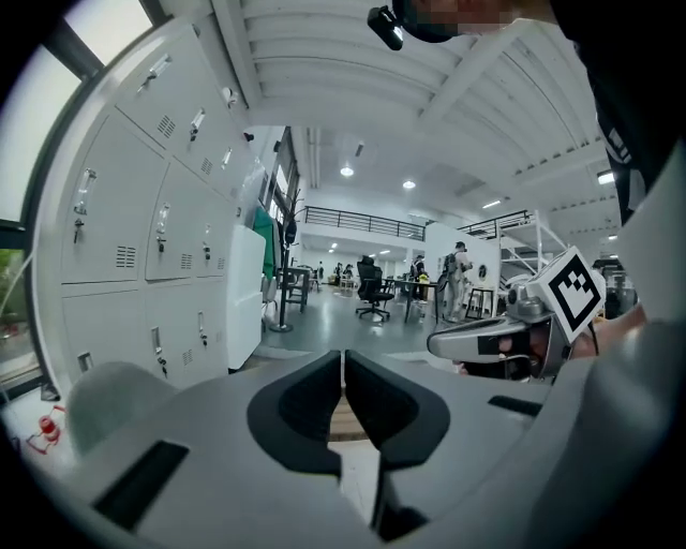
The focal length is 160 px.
How much depth separates the surface at x=250, y=277 from the surface at x=330, y=324? Measure in centimeters. Just the number.
=> 115
From this vantage point, how far off is the surface at x=337, y=316? Measure in centimeters. Just the number.
=> 274
Please give distance of the surface at x=412, y=210 from the surface at x=367, y=343. Measure in centimeters. Just the number.
=> 540
camera to the surface at x=412, y=210 longer than camera to the surface at x=217, y=251? (yes/no)
=> yes
camera to the surface at x=433, y=152 distance pls
Measure in centimeters. Just the number.
=> 162
is the surface at x=367, y=343 closer than 100 cm to the camera
(yes/no)
=> no
